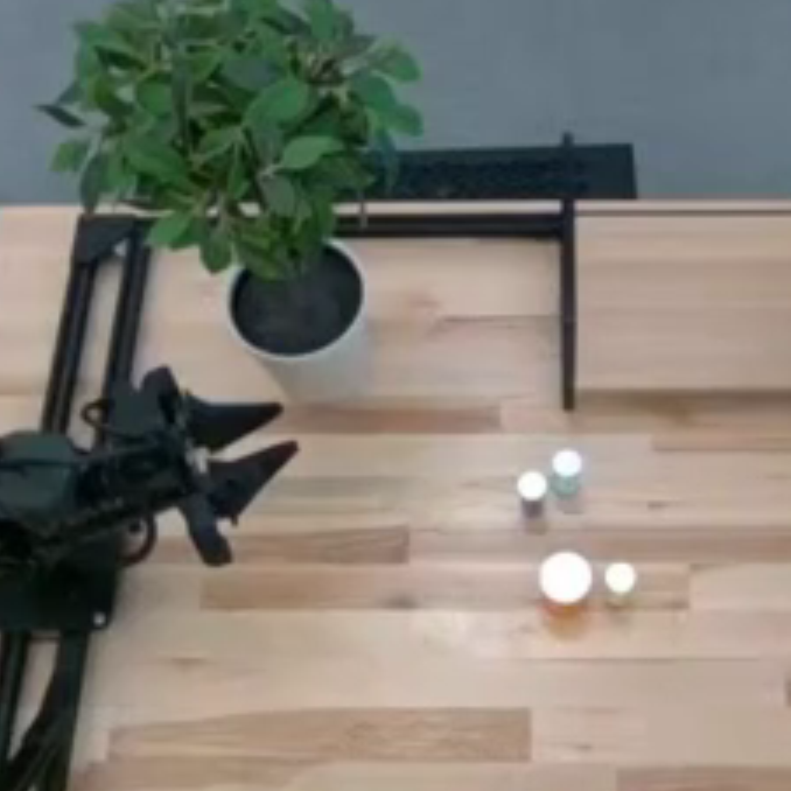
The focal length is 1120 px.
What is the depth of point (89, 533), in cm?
86.5
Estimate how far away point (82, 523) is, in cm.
85.6
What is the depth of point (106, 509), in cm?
85.9
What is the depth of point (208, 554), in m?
0.840
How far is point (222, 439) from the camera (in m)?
0.935
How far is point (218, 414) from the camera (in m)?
0.915
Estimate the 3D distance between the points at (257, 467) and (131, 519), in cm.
10.5
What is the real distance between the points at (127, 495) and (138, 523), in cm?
3.4
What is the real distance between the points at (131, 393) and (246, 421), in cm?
11.0
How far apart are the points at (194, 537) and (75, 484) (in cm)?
9.4
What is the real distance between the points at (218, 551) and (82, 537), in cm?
11.5
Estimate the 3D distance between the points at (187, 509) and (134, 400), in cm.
9.1
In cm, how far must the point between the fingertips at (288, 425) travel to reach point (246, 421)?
3.8
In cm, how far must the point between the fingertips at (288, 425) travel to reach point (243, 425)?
4.2
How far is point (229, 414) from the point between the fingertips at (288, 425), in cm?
4.9
